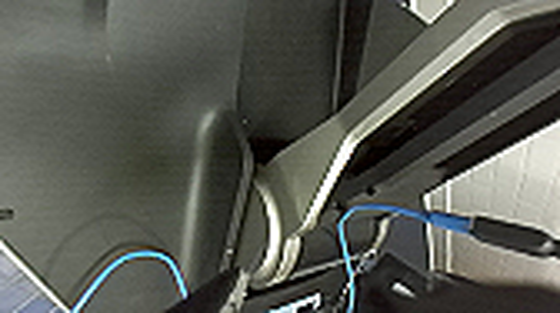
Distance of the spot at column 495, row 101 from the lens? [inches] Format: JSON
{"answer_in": 6.7}
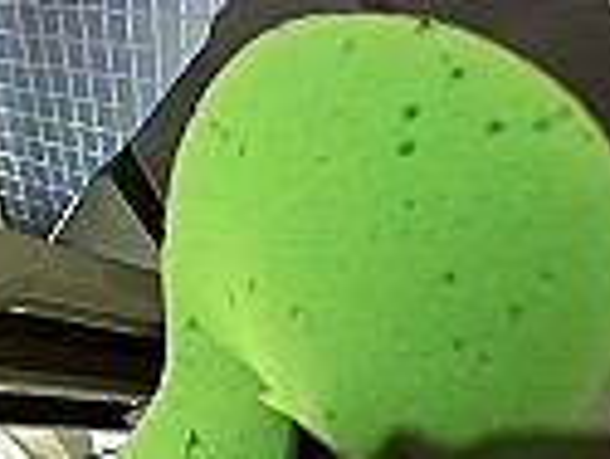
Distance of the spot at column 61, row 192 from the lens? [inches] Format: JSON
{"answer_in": 35.5}
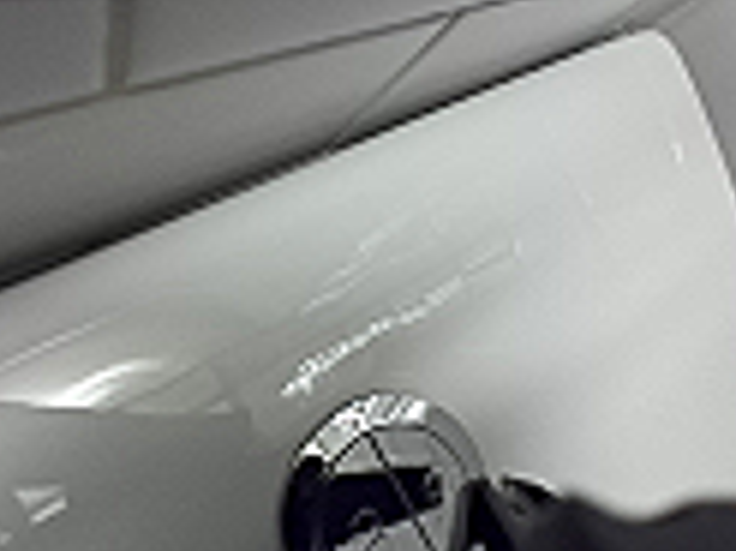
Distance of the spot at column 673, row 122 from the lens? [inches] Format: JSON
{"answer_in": 10.0}
